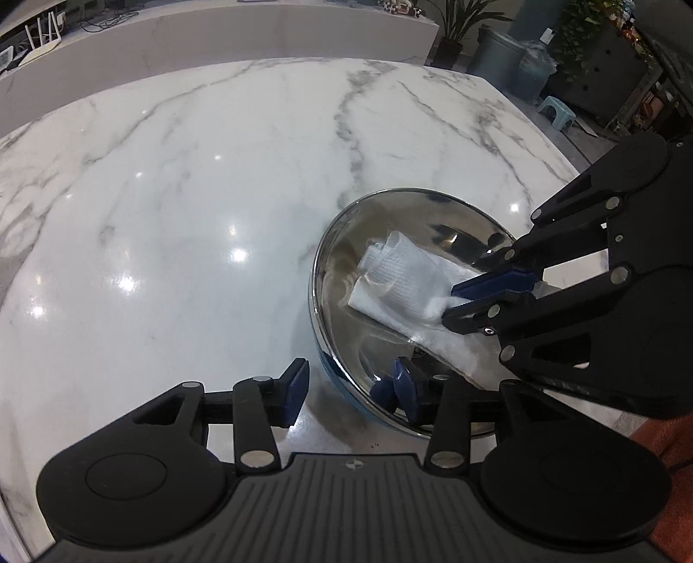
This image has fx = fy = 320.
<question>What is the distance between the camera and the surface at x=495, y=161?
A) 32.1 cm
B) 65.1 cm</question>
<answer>A)</answer>
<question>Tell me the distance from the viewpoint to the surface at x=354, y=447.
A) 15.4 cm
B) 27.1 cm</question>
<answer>A)</answer>
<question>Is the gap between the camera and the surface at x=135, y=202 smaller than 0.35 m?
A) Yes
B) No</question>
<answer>A)</answer>
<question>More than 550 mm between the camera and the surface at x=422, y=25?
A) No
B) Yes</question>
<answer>B)</answer>
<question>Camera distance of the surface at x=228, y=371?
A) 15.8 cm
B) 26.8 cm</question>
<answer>A)</answer>
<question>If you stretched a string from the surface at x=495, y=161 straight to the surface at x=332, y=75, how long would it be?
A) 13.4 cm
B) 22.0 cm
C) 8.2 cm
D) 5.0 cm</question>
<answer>B)</answer>
